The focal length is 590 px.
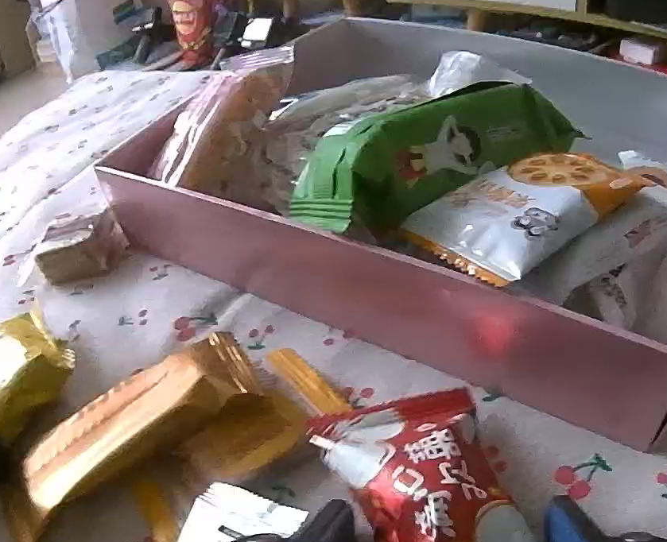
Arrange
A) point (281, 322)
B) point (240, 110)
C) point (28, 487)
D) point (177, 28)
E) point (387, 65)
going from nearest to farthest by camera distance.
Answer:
point (28, 487)
point (281, 322)
point (240, 110)
point (387, 65)
point (177, 28)

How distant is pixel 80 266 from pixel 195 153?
77mm

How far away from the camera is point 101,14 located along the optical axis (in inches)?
63.20

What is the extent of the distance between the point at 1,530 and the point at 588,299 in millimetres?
211

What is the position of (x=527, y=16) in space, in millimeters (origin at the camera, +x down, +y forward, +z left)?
(-483, 986, -330)

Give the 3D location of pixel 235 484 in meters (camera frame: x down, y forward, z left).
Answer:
(0.062, 0.167, 0.031)

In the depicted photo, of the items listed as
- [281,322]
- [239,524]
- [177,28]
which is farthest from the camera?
[177,28]

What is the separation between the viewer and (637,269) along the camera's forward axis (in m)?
0.178

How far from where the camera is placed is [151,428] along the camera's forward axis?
0.172 m

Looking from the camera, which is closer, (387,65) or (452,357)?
(452,357)

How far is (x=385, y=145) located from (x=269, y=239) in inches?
1.99

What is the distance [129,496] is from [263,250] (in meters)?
0.095

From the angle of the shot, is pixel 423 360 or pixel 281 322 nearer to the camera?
pixel 423 360

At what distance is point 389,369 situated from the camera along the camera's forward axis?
198 mm

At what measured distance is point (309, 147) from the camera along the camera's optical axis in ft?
0.833

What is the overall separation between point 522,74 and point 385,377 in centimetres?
20.3

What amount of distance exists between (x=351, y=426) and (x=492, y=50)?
23.9 centimetres

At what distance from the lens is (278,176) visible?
10.10 inches

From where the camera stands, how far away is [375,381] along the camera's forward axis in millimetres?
195

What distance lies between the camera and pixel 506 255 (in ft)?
0.515

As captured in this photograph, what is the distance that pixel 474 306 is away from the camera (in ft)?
0.532

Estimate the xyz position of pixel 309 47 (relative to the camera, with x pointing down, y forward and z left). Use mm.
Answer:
(-136, 343, 19)

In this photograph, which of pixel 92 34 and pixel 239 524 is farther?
pixel 92 34
